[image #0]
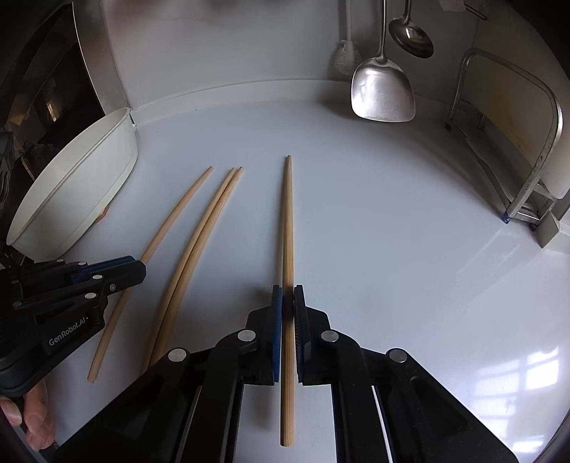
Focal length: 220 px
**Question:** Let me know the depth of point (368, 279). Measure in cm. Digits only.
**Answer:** 13.7

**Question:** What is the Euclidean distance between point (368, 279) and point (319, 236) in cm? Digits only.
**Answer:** 4.7

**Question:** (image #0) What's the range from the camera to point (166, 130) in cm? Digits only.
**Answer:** 31.4

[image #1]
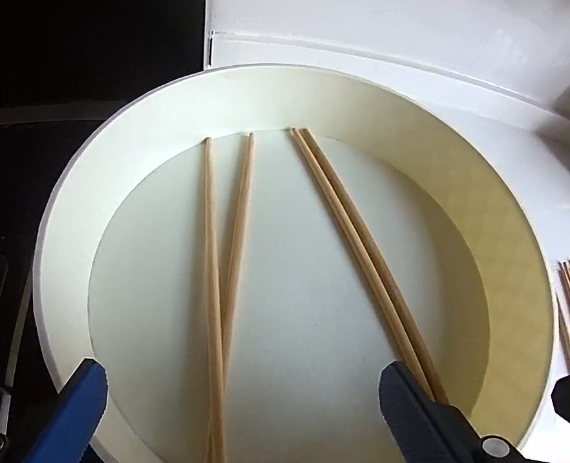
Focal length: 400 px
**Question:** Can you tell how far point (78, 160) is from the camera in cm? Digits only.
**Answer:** 18.7

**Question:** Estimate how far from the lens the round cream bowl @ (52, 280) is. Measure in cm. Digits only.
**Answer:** 15.9

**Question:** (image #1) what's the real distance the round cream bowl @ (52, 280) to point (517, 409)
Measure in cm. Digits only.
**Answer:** 24.2

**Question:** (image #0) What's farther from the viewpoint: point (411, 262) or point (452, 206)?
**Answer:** point (452, 206)

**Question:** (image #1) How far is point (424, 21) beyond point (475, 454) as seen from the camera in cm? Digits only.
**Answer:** 28.4

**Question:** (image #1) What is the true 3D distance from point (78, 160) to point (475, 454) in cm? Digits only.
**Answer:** 20.9

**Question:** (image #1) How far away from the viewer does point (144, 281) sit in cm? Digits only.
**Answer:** 21.5

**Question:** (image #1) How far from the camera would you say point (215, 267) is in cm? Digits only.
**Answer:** 22.5

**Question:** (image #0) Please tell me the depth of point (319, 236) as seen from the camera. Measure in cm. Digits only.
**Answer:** 15.9

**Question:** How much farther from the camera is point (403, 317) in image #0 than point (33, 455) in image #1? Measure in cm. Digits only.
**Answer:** 6.1

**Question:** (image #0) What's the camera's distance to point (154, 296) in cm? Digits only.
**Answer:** 14.0

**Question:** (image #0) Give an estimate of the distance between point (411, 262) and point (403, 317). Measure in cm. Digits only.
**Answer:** 4.2

